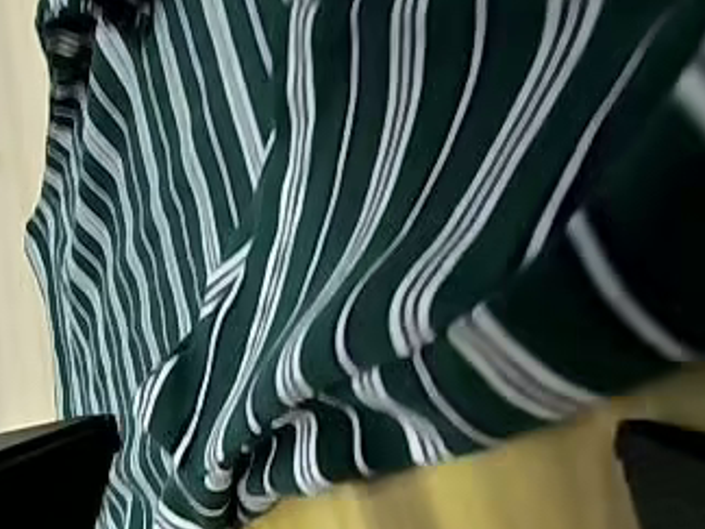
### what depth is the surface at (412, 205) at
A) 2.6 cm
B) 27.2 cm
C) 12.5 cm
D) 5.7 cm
C

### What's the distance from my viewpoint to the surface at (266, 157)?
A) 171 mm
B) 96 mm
A

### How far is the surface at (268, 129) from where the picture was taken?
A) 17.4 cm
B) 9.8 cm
A

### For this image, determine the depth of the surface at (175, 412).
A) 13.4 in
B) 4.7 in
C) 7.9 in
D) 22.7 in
C

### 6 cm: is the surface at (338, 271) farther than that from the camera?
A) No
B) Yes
B

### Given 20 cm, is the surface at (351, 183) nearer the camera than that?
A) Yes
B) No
A

